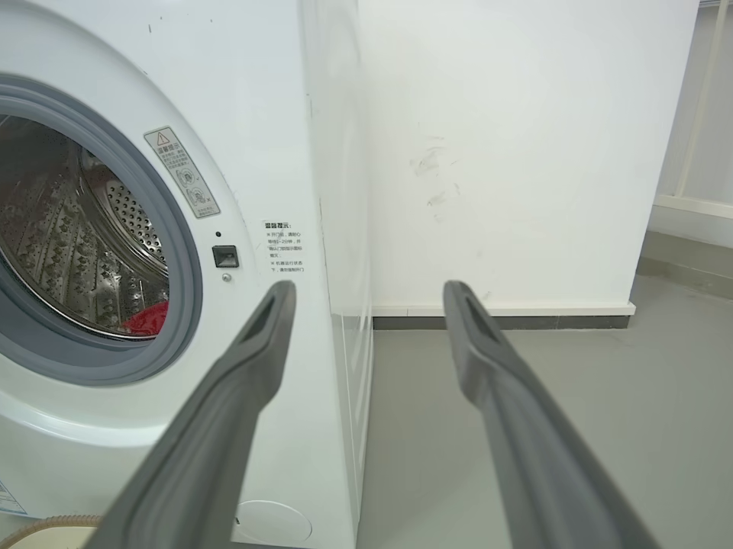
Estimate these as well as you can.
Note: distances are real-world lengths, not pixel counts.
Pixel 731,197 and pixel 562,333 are 34.7 inches apart.
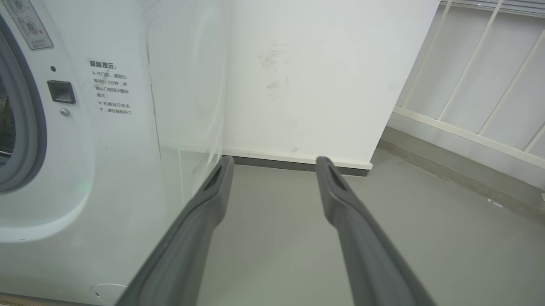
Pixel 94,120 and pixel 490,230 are 52.7 inches apart.
